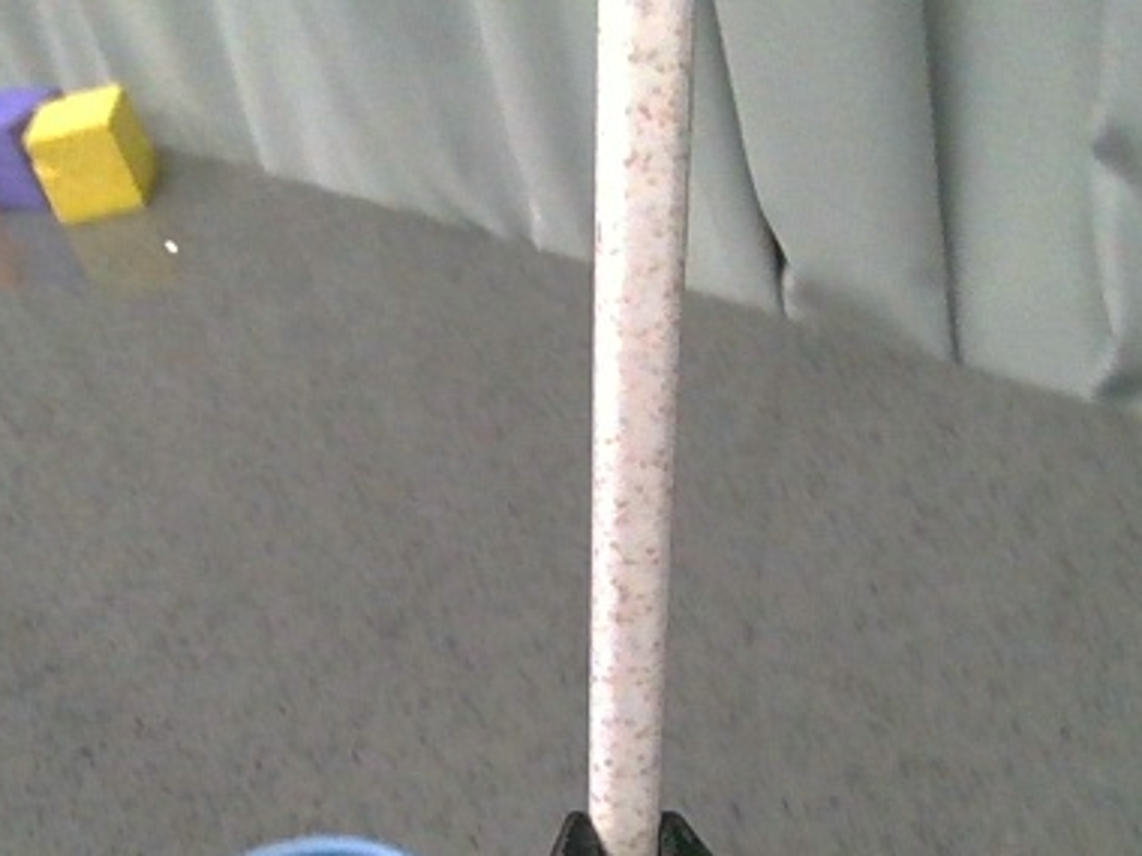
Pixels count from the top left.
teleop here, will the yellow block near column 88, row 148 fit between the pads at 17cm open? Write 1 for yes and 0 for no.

1

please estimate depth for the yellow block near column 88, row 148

78.6cm

